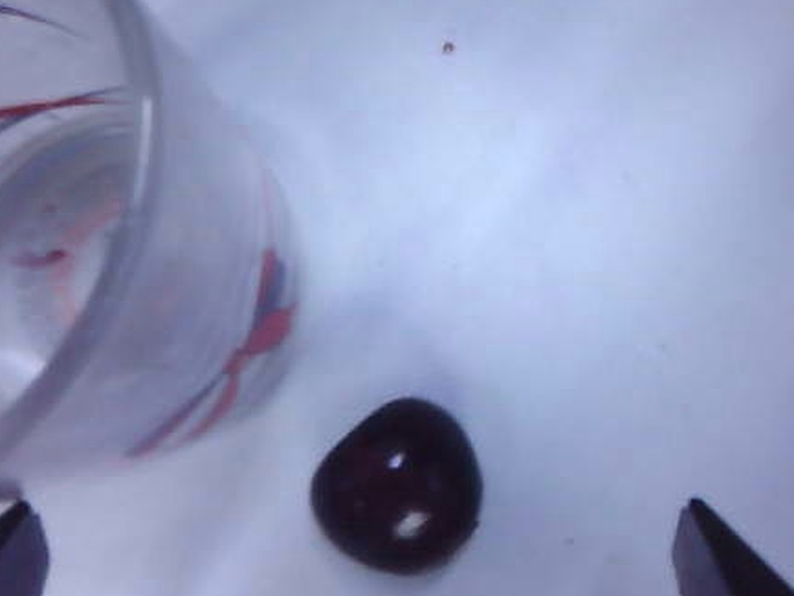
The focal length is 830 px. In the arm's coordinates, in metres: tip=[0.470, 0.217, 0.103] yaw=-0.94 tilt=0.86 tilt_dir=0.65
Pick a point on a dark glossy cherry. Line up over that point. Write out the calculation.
Dark glossy cherry: at (397, 486)
Where the gripper would land: (392, 486)
Error right in the image ~ 0.001 m
Error up in the image ~ 0.001 m
Image right, in the arm's axes = (cos(yaw), sin(yaw)) = (cos(-0.94), sin(-0.94)) = (0.590, -0.808)
Image up, in the arm's axes = (-sin(yaw), cos(yaw)) = (0.808, 0.590)
Move = error right * image right + error up * image up = 0.001 * (0.590, -0.808) + 0.001 * (0.808, 0.590) = (0.001, 0.000) m
New position = tip + move = (0.470, 0.217) + (0.001, 0.000) = (0.471, 0.217) m
Length of the move = sqrt(0.001**2 + 0.000**2) = 0.001 m
Lined up to begin with (within 0.02 m)? 0.001 < 0.02, so yes
